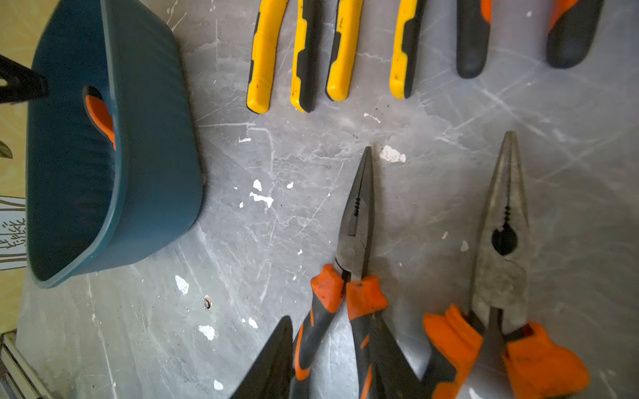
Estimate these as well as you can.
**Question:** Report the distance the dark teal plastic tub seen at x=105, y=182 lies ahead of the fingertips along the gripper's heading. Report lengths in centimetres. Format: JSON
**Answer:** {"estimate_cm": 17.4}

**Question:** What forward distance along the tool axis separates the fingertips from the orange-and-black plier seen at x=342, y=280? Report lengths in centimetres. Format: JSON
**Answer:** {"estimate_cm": 3.0}

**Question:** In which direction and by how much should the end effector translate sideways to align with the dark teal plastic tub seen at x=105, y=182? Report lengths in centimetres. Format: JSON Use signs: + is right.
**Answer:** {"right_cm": -25.5}

